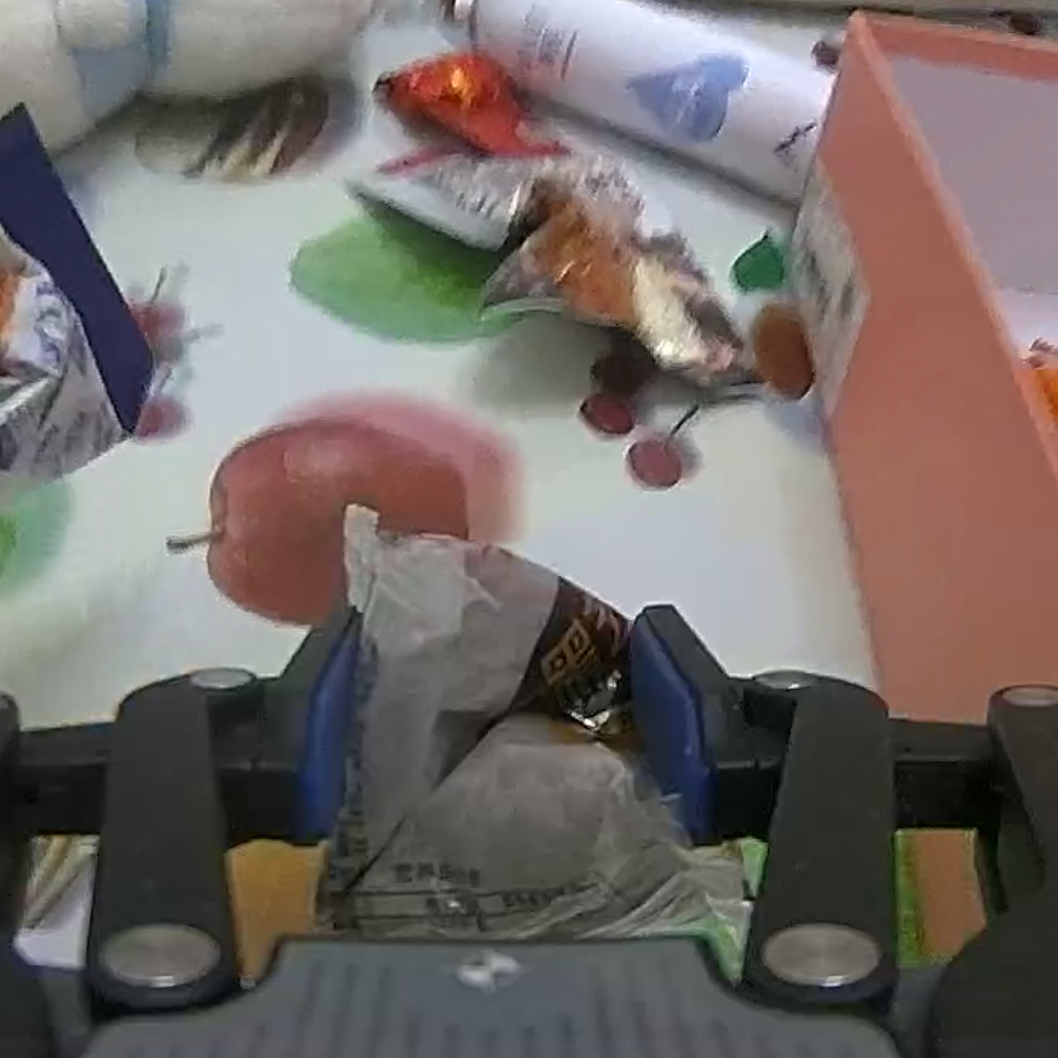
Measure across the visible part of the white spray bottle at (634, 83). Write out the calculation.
Actual size: about 6.2 cm
Edge pixels: (615, 131), (666, 7)
Size in pixels = sqrt((666 - 615)^2 + (131 - 7)^2) = 134 px
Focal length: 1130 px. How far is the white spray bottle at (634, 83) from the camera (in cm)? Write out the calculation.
Distance from the camera = focal length * actual size / size in pixels = 1130 * 6.2 / 134 = 52.3 cm
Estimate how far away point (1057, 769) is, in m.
0.075
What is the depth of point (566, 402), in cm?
39.3
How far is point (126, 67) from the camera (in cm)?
45.5
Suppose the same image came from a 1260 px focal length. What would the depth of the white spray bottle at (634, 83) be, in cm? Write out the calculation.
Distance from the camera = focal length * actual size / size in pixels = 1260 * 6.2 / 134 = 58.3 cm
